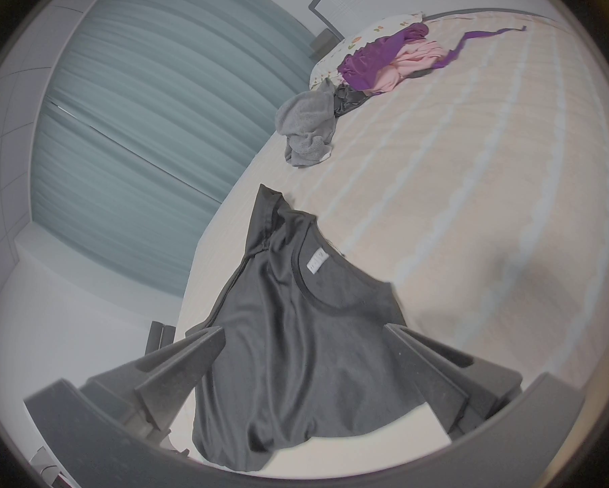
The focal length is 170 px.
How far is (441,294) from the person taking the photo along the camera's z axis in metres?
0.117

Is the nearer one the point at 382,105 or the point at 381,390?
the point at 381,390

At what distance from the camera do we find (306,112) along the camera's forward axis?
35.9 cm

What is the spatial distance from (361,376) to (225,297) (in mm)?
373

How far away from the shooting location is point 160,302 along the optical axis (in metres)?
1.881

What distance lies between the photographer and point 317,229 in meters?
0.260

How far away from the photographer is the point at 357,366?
0.133 m

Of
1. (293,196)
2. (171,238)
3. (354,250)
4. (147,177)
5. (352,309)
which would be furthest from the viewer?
(171,238)

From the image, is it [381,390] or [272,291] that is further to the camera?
[272,291]

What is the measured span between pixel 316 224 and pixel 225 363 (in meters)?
0.316

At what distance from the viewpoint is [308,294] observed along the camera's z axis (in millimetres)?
217

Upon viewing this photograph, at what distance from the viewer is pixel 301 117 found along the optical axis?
352 mm

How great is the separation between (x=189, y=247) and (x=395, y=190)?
82.18 inches

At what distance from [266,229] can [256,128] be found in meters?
1.342

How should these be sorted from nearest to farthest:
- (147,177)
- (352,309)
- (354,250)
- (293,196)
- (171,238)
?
(352,309)
(354,250)
(293,196)
(147,177)
(171,238)

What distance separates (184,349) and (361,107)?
50.1 centimetres

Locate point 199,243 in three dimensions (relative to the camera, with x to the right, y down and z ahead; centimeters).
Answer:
(-86.7, -0.2, 130.0)

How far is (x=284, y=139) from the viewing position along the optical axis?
701mm

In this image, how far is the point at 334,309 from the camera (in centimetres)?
18.1

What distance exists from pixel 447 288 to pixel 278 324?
0.207m

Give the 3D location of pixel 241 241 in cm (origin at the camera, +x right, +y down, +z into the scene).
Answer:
(-18.4, -0.6, 49.4)

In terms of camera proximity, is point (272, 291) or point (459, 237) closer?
point (459, 237)

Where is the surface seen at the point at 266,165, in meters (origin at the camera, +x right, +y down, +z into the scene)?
(-0.158, -0.330, 0.691)
